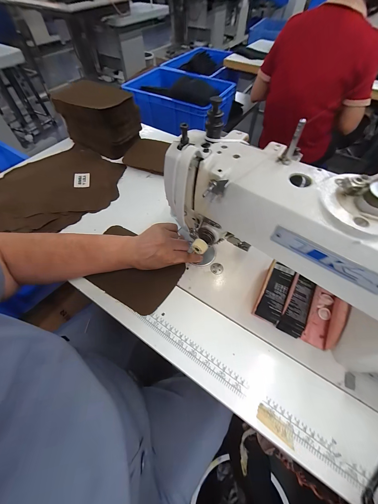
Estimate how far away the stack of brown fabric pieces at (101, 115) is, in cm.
57.4
